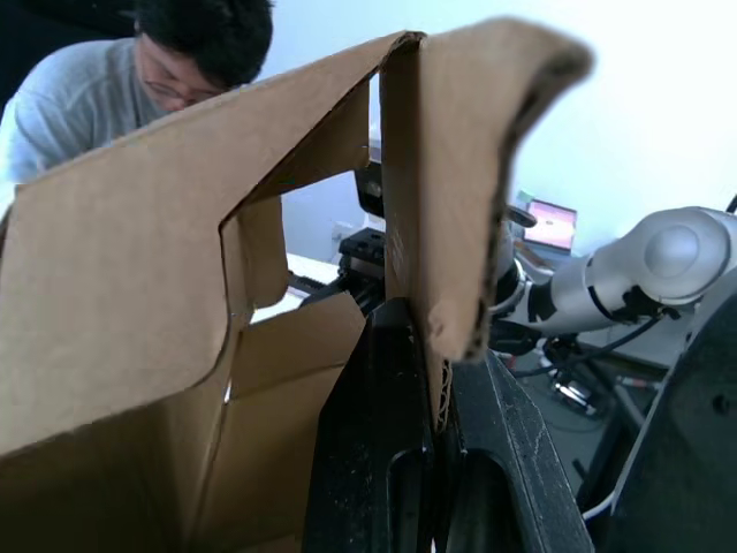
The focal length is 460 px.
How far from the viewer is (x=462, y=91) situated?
6.2 cm

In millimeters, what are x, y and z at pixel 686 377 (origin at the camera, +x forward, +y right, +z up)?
(264, 189, -60)

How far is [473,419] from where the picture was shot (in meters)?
0.062

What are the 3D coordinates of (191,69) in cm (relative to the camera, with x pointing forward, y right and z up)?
(63.7, -24.8, 29.1)

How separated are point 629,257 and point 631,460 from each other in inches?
5.43

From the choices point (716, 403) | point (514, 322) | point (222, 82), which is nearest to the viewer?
point (716, 403)

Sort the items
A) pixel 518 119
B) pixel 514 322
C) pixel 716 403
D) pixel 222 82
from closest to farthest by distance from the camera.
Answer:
pixel 518 119 → pixel 716 403 → pixel 514 322 → pixel 222 82

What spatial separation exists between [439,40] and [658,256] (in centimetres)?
30.0

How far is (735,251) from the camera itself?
0.279 metres

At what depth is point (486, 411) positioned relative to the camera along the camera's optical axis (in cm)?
6.3

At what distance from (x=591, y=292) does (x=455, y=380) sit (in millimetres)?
323

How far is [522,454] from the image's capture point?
0.060 m

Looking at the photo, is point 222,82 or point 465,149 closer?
point 465,149

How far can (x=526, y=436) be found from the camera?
6.2cm

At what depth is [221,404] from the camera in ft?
0.447

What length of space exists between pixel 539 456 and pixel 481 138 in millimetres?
43

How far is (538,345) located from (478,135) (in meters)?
0.441

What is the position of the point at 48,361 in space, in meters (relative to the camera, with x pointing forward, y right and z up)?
(0.063, -0.045, -0.012)

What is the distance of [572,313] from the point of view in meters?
0.366

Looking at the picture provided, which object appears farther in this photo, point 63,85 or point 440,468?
point 63,85

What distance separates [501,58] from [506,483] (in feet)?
0.176

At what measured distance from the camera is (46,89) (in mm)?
715

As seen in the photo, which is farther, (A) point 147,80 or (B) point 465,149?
(A) point 147,80
